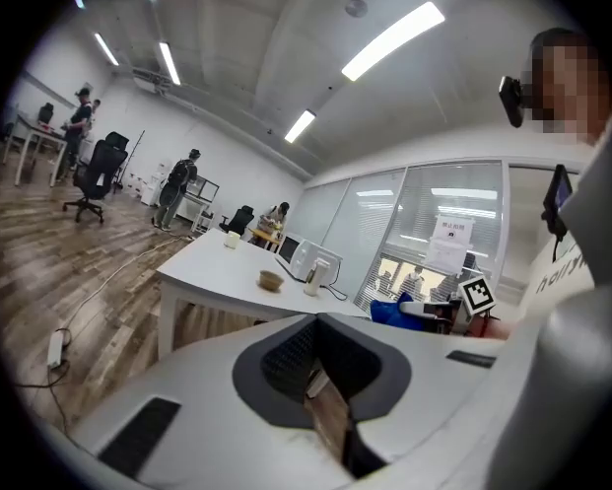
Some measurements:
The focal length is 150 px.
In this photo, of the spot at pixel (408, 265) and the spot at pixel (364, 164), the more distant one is the spot at pixel (364, 164).
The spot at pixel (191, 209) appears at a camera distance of 298 centimetres.
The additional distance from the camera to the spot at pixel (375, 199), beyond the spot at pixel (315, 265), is 110 centimetres.
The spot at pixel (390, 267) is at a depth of 136 centimetres.
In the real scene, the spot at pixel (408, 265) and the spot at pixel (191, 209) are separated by 419 centimetres, point to point.
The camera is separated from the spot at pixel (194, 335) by 90 centimetres.
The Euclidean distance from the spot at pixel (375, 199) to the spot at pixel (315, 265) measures 159 centimetres.
